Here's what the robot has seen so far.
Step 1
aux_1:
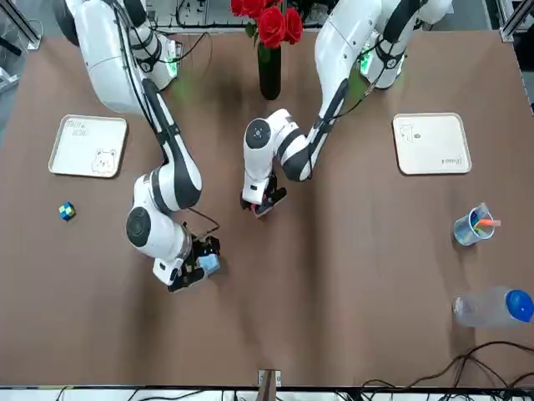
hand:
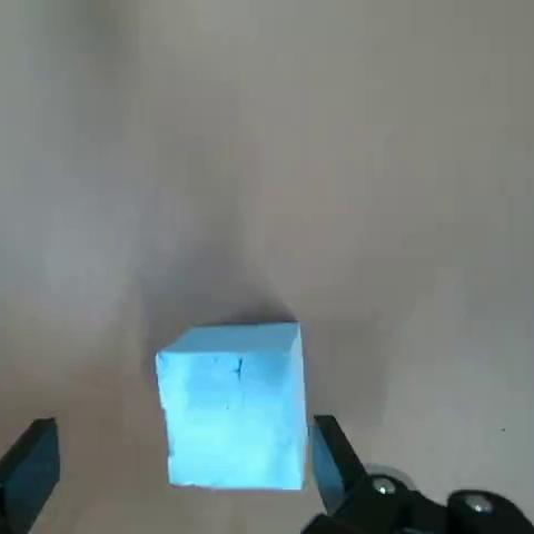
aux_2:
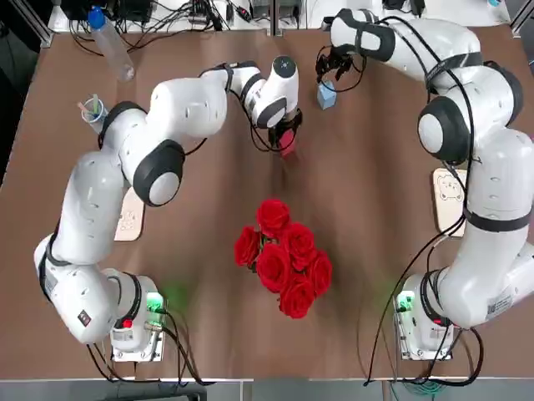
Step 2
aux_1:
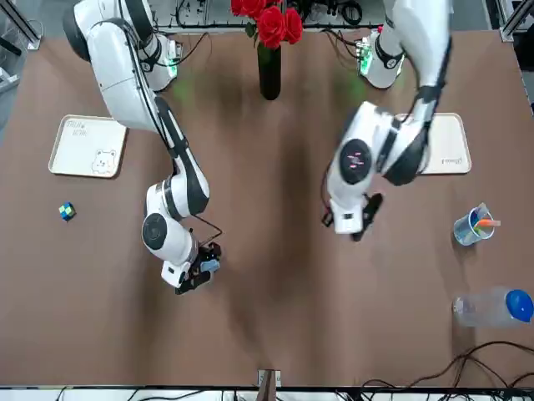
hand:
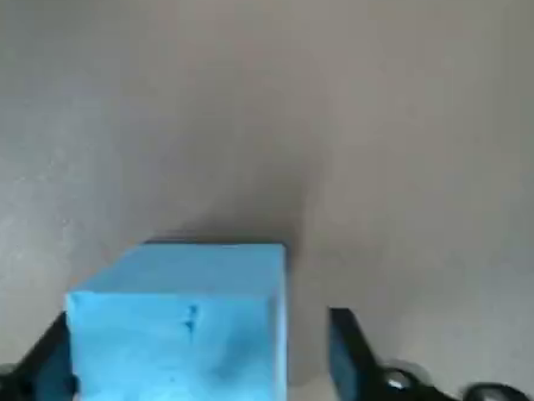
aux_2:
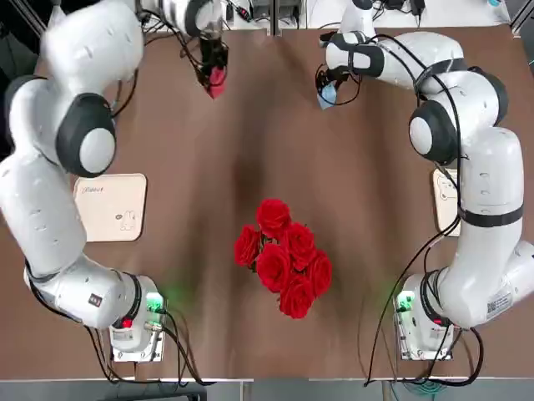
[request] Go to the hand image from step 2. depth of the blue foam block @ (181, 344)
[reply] 12.5 centimetres
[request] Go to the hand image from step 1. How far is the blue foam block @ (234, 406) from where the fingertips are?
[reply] 3.2 centimetres
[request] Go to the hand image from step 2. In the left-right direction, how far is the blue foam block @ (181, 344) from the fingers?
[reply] left by 0.6 centimetres
